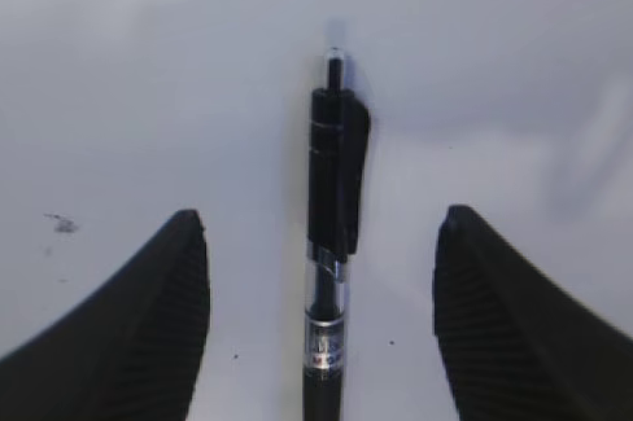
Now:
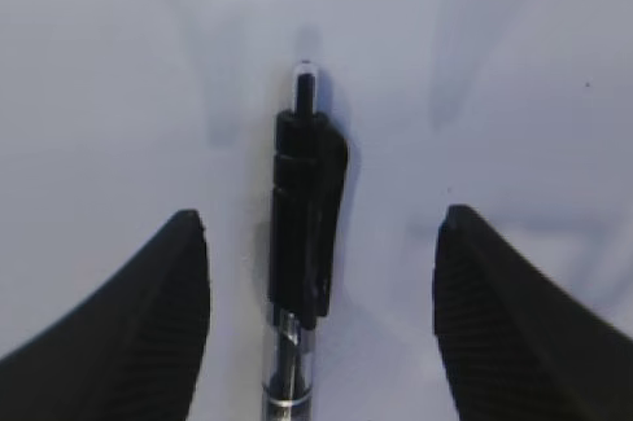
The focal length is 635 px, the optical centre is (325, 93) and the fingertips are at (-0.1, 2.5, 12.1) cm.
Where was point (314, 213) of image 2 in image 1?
[343, 169]
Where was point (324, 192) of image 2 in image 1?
[350, 152]
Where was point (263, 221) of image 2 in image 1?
[303, 175]
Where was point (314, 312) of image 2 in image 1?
[345, 250]
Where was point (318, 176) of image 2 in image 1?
[345, 139]
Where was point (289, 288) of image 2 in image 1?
[325, 230]
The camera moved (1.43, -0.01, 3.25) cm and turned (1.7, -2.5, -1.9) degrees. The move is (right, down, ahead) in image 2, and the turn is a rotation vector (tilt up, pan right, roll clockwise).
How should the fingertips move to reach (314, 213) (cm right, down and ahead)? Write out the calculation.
Match in image 1: (343, 169)
Lens distortion: small
Without the rotation = (343, 169) rotated by (-1.7, 2.5, 1.9) degrees = (368, 189)
Disparity in x = 368 - 314 = 54 px
Pixels from centre = 368 - 325 = 43 px
Depth = (focal length · move right - pixels from centre · move ahead) / disparity = (635 · 1.43 - 43 · 3.25) / 54 = (908.05 - 139.75) / 54 = 768.3 / 54 = 14.2 cm
Right of the camera = (x - centre x) · depth / focal length = (314 - 325) · 14.2 / 635 = -0.2 cm
Down from the camera = (y - centre y) · depth / focal length = (213 - 93) · 14.2 / 635 = 2.7 cm
From the fingertips = (right, down, depth) - fingertips = (-0.2, 2.7, 14.2) - (-0.1, 2.5, 12.1) = (-0.1, 0.2, 2.1) cm
Between the fingers? no
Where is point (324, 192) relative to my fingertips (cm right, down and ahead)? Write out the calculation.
Match in image 1: (350, 152)
Lens distortion: small
Without the rotation = (350, 152) rotated by (-1.7, 2.5, 1.9) degrees = (376, 173)
Disparity in x = 376 - 324 = 52 px
Pixels from centre = 376 - 325 = 51 px
Depth = (focal length · move right - pixels from centre · move ahead) / disparity = (635 · 1.43 - 51 · 3.25) / 52 = (908.05 - 165.75) / 52 = 742.3 / 52 = 14.3 cm
Right of the camera = (x - centre x) · depth / focal length = (324 - 325) · 14.3 / 635 = 0.0 cm
Down from the camera = (y - centre y) · depth / focal length = (192 - 93) · 14.3 / 635 = 2.2 cm
From the fingertips = (right, down, depth) - fingertips = (0.0, 2.2, 14.3) - (-0.1, 2.5, 12.1) = (0.1, -0.3, 2.2) cm
Between the fingers? no
